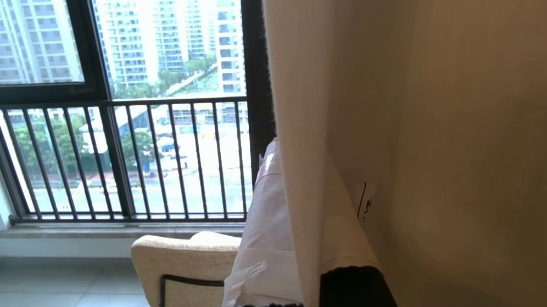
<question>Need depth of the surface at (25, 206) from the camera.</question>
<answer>It's about 2219 mm away.</answer>
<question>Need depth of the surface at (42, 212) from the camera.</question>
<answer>It's about 2241 mm away.</answer>
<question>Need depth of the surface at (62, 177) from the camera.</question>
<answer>It's about 2157 mm away.</answer>
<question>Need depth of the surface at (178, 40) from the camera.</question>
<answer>It's about 1872 mm away.</answer>
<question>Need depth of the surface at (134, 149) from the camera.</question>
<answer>It's about 2075 mm away.</answer>
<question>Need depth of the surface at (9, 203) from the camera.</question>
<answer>It's about 2185 mm away.</answer>
